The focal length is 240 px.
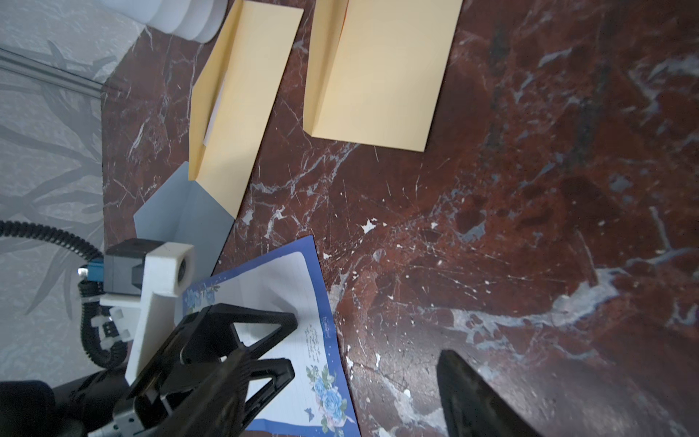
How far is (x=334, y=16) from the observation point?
0.686 ft

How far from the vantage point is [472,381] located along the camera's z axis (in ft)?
0.24

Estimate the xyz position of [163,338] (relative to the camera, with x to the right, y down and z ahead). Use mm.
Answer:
(-141, 87, 194)

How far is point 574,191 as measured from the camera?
0.14 metres

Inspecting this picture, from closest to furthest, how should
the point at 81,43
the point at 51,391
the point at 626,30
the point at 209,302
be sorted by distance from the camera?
the point at 626,30 → the point at 51,391 → the point at 209,302 → the point at 81,43

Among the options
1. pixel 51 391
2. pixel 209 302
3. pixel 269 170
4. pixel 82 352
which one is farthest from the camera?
pixel 82 352

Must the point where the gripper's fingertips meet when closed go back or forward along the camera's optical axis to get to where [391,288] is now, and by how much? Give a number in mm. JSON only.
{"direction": "forward", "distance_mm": 96}

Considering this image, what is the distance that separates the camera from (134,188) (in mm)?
480

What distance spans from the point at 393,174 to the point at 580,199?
0.360 ft

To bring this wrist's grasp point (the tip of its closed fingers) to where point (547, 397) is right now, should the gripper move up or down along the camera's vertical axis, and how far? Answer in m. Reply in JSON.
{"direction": "down", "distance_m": 0.044}

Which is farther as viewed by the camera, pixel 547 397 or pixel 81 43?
pixel 81 43

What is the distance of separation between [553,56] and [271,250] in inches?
10.38

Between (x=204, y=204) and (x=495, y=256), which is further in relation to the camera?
(x=204, y=204)

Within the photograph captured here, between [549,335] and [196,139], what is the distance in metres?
0.39

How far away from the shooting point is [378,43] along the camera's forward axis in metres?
0.20

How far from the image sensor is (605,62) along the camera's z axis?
0.13 metres

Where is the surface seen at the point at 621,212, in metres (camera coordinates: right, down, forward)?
(0.143, -0.004, 0.125)

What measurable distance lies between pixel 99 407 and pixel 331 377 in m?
0.17

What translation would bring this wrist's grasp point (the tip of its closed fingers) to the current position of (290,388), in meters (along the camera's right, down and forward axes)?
(-0.053, 0.108, 0.153)

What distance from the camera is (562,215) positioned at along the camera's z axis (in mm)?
137

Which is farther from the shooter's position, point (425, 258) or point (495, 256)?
point (425, 258)

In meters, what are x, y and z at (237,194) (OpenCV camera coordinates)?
(-0.126, -0.029, 0.296)

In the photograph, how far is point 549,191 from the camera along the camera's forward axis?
141mm

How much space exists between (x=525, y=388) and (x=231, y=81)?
1.275ft

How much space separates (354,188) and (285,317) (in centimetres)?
13.4

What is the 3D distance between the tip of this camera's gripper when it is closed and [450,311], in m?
0.10

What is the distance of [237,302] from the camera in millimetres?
298
